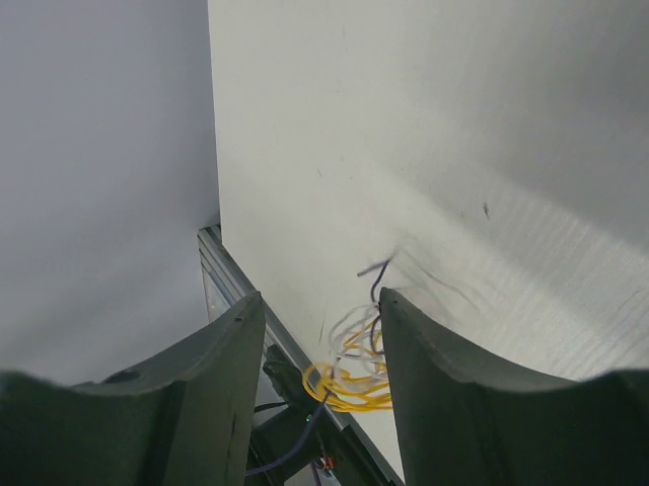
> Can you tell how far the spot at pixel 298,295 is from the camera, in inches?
About 14.9 in.
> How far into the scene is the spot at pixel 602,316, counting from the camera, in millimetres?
Looks like 154 mm.
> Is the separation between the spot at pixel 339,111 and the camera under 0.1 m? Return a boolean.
false
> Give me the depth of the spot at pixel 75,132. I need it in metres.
The depth is 0.399 m.
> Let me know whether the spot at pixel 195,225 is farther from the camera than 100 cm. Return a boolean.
false
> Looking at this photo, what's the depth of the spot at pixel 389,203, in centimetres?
Roughly 23.1 cm.
